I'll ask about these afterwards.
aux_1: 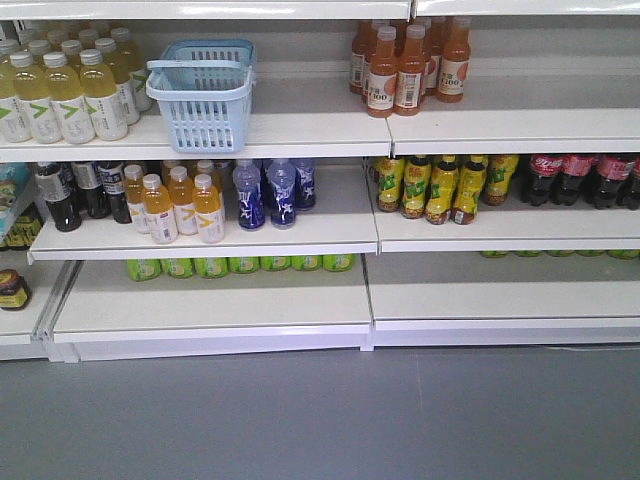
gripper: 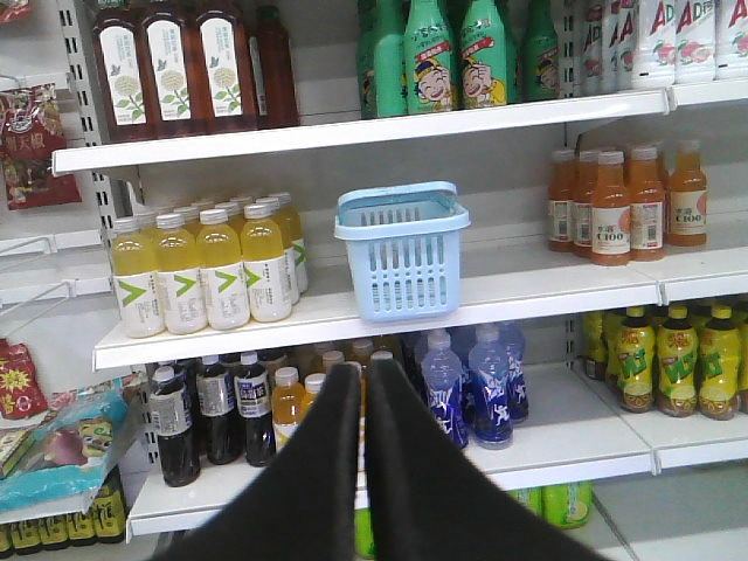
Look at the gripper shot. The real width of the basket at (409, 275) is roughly sixteen centimetres.
